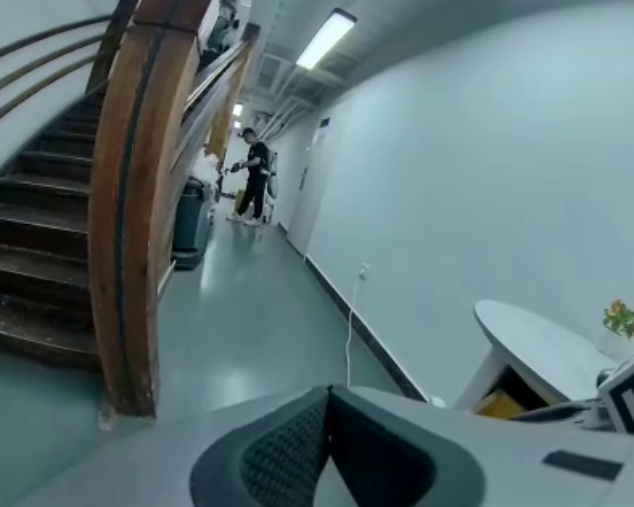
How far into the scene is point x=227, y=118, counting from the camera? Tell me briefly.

218 centimeters, roughly.

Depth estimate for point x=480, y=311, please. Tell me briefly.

Maybe 43 centimeters.

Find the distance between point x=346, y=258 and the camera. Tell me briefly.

The camera is 204 centimeters from point x=346, y=258.

